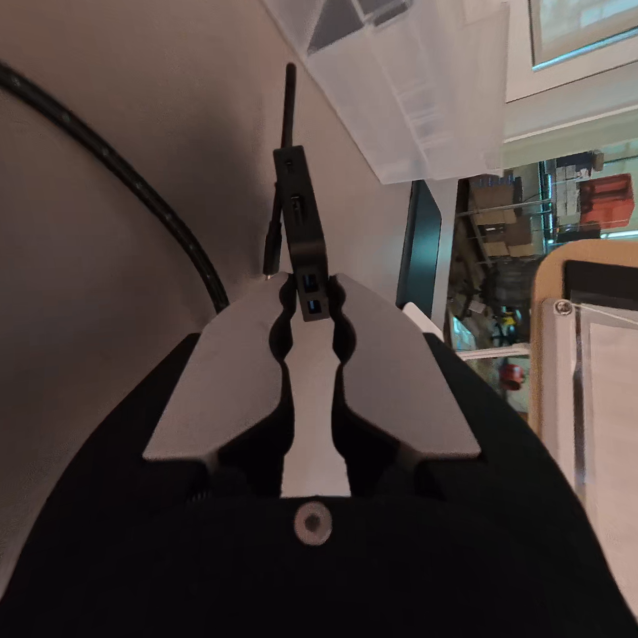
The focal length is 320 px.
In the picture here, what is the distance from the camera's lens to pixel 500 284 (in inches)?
124.06

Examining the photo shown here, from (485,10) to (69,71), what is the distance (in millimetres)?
382

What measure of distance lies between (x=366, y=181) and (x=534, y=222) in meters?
3.995

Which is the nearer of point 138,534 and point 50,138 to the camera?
point 138,534

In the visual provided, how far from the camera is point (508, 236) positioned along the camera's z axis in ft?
12.019

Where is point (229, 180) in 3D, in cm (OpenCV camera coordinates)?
(-4.7, -7.4, 16.6)

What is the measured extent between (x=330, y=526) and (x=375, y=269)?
266 mm

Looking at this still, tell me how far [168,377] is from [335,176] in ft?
0.697

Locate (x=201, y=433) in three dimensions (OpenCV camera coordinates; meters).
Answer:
(-0.024, 0.023, 0.070)

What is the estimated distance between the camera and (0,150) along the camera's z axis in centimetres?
9.7

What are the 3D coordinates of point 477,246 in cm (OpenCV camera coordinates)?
(207.6, -97.4, 418.4)

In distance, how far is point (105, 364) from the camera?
12.4 centimetres

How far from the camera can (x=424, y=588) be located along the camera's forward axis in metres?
0.046

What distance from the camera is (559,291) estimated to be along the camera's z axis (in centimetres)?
27.6

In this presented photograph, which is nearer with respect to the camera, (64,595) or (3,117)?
(64,595)

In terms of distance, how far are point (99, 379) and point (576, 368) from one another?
309 mm

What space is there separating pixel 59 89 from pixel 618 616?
0.615ft

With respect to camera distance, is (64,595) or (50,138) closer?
(64,595)

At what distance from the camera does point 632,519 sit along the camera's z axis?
225mm

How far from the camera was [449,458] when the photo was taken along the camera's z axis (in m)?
0.065

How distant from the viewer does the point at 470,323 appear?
13.393ft
